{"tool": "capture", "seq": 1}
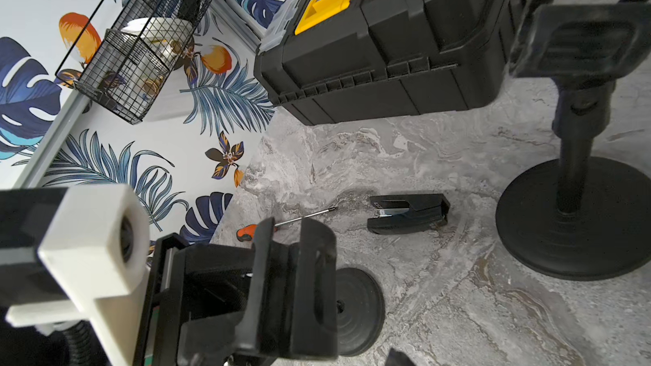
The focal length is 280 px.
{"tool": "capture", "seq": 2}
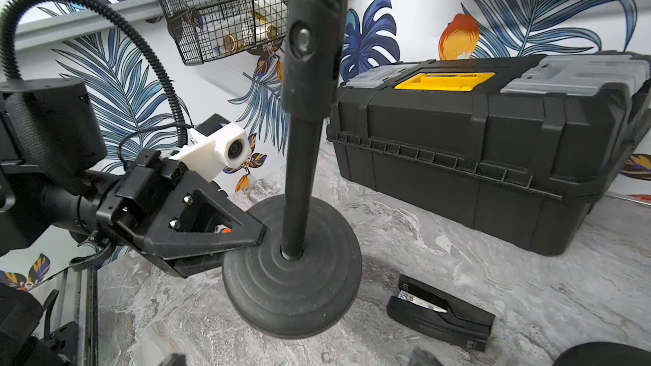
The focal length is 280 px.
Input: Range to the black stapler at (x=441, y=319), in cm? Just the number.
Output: 29.8
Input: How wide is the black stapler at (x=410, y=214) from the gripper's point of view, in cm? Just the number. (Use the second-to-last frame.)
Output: 4.9
